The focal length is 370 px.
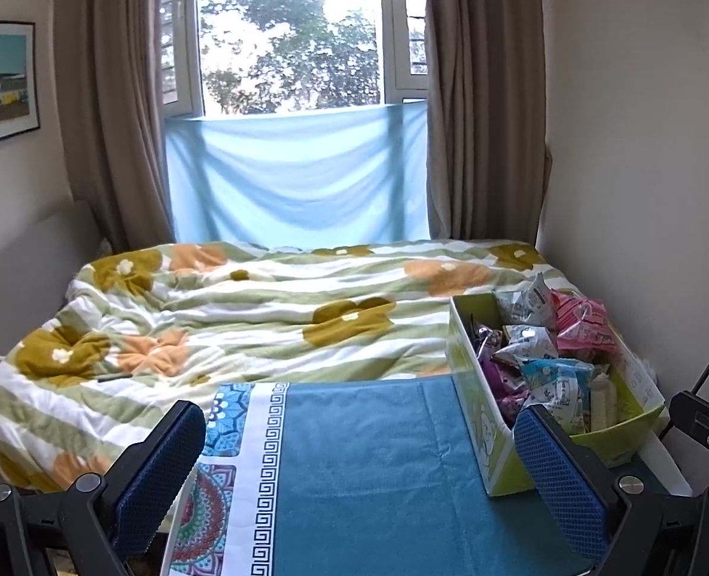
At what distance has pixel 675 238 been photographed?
74.8cm

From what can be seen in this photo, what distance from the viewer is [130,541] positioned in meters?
0.063

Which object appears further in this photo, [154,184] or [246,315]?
[154,184]

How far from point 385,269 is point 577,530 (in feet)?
3.993

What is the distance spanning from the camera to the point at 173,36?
126.1cm

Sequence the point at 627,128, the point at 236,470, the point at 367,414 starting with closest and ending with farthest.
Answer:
the point at 236,470
the point at 367,414
the point at 627,128

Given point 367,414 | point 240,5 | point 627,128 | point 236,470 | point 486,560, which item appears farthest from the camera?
point 240,5

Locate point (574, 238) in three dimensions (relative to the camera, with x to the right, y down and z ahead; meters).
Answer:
(0.911, -0.215, 1.329)

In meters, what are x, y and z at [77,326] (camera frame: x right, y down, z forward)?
(-0.893, 0.113, 0.938)

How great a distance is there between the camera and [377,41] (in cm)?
141.6

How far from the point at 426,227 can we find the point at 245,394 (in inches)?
55.88

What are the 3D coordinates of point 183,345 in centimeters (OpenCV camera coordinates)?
(-52.7, 17.2, 104.5)

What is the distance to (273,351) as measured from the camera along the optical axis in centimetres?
98.2

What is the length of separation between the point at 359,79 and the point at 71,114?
135.5 cm

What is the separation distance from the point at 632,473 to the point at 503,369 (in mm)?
262

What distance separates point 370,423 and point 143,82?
1.553 metres

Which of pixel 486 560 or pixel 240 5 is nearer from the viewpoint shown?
pixel 486 560

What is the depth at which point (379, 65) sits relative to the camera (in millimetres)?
1471

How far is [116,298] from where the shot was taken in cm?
111.9

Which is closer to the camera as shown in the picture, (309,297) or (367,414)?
(367,414)

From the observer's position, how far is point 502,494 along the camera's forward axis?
14.97 inches

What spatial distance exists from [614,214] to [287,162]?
1.387m

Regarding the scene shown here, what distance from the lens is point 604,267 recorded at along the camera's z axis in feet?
3.722
